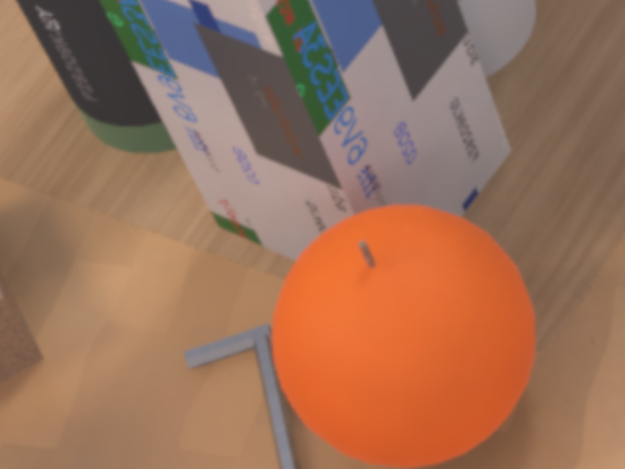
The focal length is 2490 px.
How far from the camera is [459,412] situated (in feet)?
2.358

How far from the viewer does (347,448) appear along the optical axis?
2.409 feet

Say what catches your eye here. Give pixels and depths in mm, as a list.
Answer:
- hex key (271, 402): 787 mm

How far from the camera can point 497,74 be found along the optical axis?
851 mm

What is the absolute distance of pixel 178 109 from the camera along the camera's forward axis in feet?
2.581

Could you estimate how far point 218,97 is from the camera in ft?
2.496

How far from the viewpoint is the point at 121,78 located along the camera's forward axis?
0.844 m
